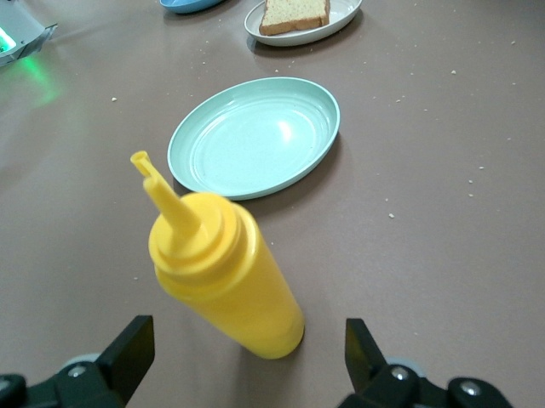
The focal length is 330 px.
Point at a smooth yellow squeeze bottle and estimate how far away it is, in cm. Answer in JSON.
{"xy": [215, 263], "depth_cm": 11.9}
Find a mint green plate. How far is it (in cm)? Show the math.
Position in the image: (260, 135)
Endpoints: (170, 170), (338, 108)
Size in the image = √((338 - 170)² + (170 - 108)²) = 179 px
True size ≈ 19.5 cm
Distance from the camera = focal length × true size / size in the image = 330 × 19.5 / 179 = 35.9 cm
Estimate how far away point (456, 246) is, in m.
0.256
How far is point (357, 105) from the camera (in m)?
0.393
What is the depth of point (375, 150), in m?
0.341
